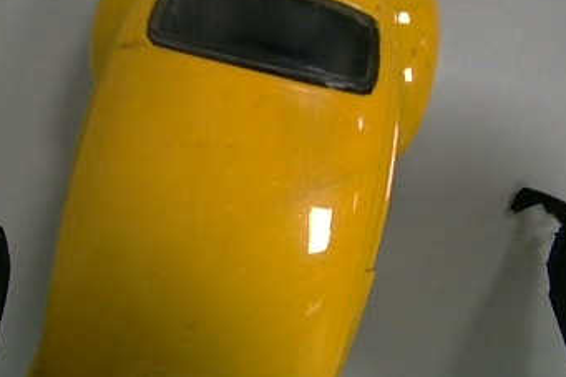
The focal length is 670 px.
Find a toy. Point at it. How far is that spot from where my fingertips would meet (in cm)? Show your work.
Where the fingertips would meet: at (263, 230), depth ≈ 10.2 cm
Toy: at (248, 198), depth ≈ 7.2 cm
Forward = object depth − fingertip depth = 7.2 − 10.2 = -3.0 cm
Right of the fingertips ≈ -0.4 cm
Down from the fingertips ≈ -1.0 cm
Total distance = √(forward² + right² + down²) = √((-3.0)² + (-0.4)² + (-1.0)²) = 3.2 cm
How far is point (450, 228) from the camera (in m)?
0.107
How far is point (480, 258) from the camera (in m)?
0.107
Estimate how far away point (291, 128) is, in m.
0.073
